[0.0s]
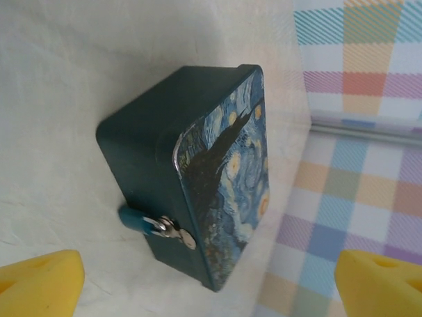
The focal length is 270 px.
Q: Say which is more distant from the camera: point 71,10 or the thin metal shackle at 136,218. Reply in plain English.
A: The thin metal shackle at 136,218, I'd say.
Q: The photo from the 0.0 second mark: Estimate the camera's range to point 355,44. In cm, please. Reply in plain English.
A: 54.8 centimeters or so.
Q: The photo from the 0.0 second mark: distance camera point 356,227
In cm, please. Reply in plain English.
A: 74.2 centimeters.
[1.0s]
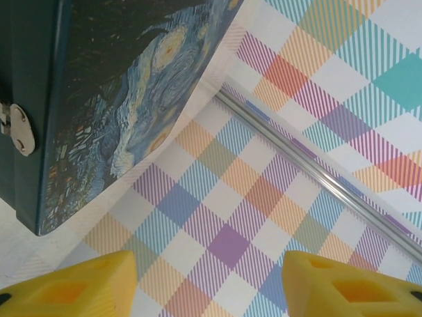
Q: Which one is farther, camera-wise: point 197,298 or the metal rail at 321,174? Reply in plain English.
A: I think the metal rail at 321,174.
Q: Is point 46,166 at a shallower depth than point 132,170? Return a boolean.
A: true
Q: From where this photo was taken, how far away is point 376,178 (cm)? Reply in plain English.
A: I'd estimate 71.7 centimeters.
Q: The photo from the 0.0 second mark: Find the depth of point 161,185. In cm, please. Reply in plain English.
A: Somewhere near 17.8 centimeters.
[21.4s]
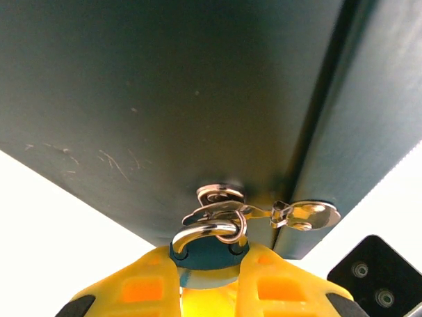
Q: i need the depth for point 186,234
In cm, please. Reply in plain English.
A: It's 7.2 centimeters away.
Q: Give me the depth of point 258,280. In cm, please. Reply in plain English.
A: I'd estimate 6.9 centimeters.
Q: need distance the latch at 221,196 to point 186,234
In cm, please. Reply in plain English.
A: It's about 1.4 centimeters.
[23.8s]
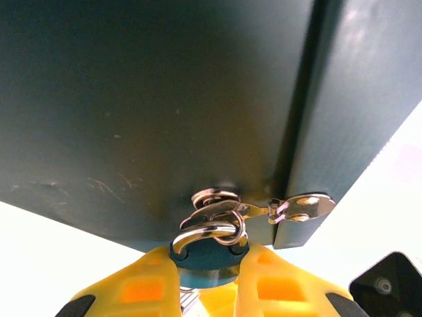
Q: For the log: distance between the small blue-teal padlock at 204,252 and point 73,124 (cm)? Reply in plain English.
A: Around 5.6 centimeters.
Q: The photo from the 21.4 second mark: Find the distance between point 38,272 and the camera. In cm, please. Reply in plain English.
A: Maybe 15.5 centimeters.
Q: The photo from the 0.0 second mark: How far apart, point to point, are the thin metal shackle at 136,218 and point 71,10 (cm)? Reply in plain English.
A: Close to 14.9 centimeters.
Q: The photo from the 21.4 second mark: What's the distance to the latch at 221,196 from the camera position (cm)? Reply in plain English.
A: It's about 7.4 centimeters away.
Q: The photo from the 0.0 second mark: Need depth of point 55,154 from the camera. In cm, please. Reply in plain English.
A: About 16.9 centimeters.
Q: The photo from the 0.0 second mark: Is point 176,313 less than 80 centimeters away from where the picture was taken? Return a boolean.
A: true
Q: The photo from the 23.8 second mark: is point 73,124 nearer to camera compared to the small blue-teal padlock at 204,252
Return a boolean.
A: true
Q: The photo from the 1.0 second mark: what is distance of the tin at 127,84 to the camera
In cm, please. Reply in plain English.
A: 11.0 centimeters or so.
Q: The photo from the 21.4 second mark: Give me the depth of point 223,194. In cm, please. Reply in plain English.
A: It's roughly 7.4 centimeters from the lens.
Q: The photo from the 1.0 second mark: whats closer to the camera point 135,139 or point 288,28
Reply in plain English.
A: Closer: point 135,139
